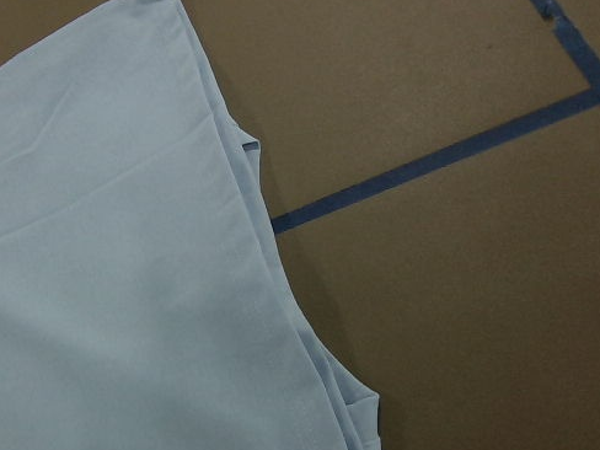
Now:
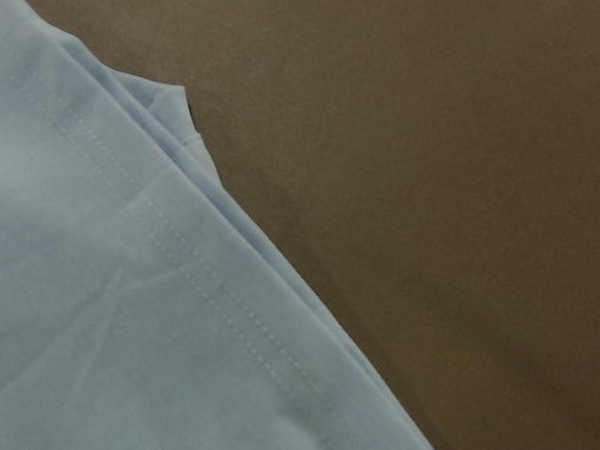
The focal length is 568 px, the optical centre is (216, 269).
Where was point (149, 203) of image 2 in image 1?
out of view
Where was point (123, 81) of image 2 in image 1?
[337, 375]
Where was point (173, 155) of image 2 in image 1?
out of view
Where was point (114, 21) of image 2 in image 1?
[344, 325]
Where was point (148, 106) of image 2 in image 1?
[348, 404]
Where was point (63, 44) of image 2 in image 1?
[301, 336]
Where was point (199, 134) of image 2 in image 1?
[379, 439]
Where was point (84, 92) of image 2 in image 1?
[307, 377]
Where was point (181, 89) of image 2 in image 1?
[376, 396]
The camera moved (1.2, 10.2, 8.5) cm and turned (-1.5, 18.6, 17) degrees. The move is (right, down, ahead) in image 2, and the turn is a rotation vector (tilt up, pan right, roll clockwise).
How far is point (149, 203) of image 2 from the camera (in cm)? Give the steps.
Same point in image 1: out of view, so can't triangulate
Depth ≈ 17.8 cm
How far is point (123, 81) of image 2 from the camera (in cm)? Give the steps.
Same point in image 1: (337, 375)
Lens distortion: small
Corrected for the turn = (337, 375) rotated by (1.5, -18.6, -17) degrees = (176, 346)
Disparity in y = 346 - 81 = 265 px
Pixels from centre = 346 - 269 = 77 px
Depth = (focal length · move down - pixels from centre · move ahead) / disparity = (568 · 10.2 - 77 · 8.5) / 265 = (5793.6 - 654.5) / 265 = 5139.1 / 265 = 19.4 cm
